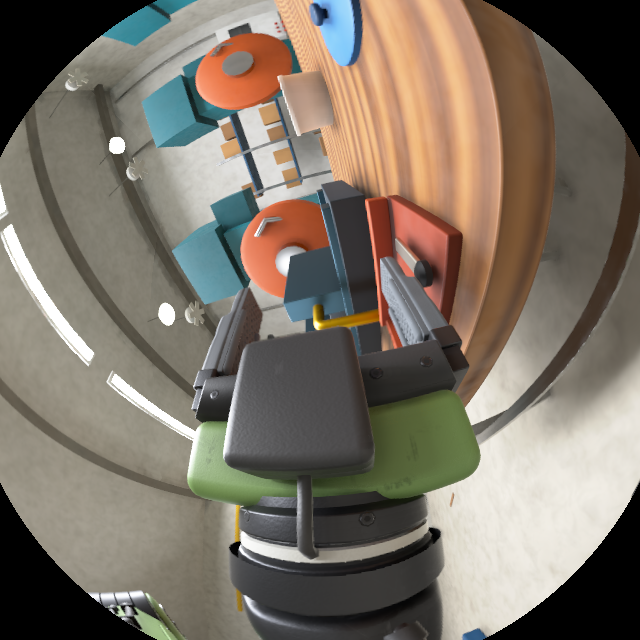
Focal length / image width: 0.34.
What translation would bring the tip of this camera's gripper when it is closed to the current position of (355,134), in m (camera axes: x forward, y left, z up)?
(0.087, -0.057, 0.261)

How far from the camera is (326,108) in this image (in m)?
0.297

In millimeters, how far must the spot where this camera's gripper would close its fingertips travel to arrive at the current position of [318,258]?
344

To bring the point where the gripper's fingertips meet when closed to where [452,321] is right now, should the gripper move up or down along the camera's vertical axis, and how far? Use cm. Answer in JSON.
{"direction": "down", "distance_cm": 2.5}

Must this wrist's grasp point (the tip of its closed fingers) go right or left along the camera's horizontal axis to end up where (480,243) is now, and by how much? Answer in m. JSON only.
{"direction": "right", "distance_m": 0.089}

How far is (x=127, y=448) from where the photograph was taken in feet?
7.692

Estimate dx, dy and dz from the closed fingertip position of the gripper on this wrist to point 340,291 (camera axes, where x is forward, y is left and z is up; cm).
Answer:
(21.7, -3.8, 2.6)

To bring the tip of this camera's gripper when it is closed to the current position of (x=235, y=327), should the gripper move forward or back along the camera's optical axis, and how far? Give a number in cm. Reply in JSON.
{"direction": "back", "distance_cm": 3.6}

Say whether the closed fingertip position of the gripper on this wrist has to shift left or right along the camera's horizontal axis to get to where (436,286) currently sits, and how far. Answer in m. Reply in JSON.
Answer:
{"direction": "right", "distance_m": 0.087}

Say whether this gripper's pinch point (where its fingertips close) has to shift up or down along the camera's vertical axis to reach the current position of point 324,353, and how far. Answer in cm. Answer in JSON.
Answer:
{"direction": "down", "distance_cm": 3.2}

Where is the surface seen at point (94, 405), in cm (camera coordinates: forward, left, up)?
(199.9, 380.5, -144.3)

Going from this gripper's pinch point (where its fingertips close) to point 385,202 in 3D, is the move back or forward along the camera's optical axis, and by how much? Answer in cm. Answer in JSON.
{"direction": "forward", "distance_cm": 3.2}

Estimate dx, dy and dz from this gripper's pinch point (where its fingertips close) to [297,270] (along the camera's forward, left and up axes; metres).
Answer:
(0.306, 0.047, 0.084)

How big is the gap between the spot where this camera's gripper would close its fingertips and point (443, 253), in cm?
9.1

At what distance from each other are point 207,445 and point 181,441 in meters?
5.684

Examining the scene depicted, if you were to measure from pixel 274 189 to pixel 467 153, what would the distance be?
514.0cm

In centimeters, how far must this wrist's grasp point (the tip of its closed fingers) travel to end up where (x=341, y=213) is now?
17.1

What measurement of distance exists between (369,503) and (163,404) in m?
5.377

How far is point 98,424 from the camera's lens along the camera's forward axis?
1944mm

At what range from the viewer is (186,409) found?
4.358 meters
